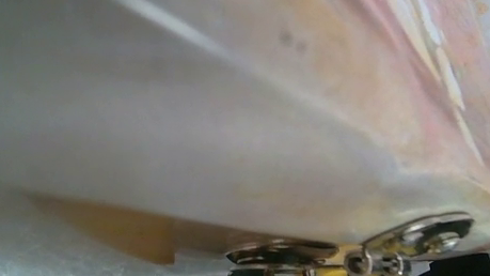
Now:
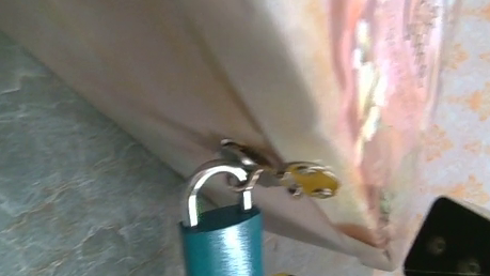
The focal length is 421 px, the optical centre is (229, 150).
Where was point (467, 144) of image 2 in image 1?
out of view
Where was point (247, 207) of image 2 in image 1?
moved
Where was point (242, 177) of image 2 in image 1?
moved
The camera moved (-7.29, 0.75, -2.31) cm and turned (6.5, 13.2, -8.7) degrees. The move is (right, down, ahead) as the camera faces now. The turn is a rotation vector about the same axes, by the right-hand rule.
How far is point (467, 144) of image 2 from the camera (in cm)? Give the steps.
Match in image 1: out of view, so can't triangulate
Depth by eye ≈ 63.1 cm
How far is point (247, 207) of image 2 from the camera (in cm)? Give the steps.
Match in image 1: it moved, so can't triangulate
Depth by eye ≈ 12.5 cm
